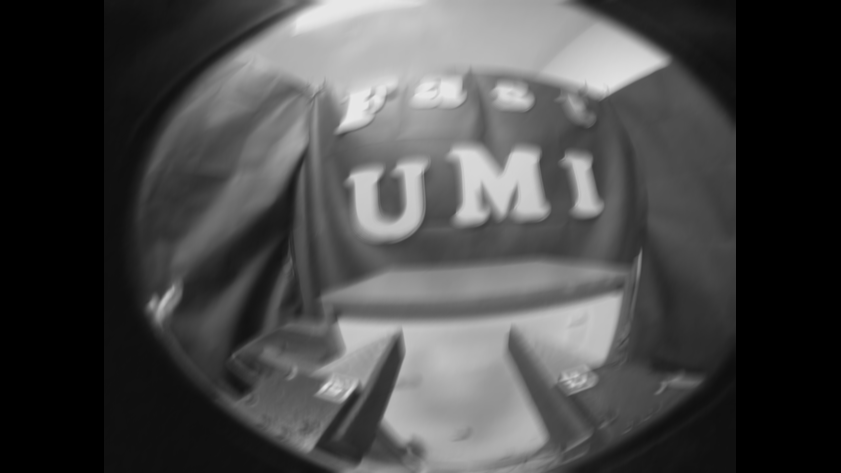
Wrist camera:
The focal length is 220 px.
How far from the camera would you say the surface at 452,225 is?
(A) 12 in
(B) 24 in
(B) 24 in

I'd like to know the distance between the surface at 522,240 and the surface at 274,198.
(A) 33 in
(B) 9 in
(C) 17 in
(A) 33 in

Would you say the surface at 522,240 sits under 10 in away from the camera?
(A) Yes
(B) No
(B) No

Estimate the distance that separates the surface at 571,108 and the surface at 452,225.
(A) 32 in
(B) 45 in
(A) 32 in

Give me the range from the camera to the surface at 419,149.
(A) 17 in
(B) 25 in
(B) 25 in

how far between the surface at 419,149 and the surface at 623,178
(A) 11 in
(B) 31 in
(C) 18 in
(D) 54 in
(B) 31 in

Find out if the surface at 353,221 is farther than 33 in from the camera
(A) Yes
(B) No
(B) No

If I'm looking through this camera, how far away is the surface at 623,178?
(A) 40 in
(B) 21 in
(B) 21 in

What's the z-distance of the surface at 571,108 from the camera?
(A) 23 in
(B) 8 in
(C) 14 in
(A) 23 in

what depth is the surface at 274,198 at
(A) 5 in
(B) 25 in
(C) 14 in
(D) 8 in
(B) 25 in

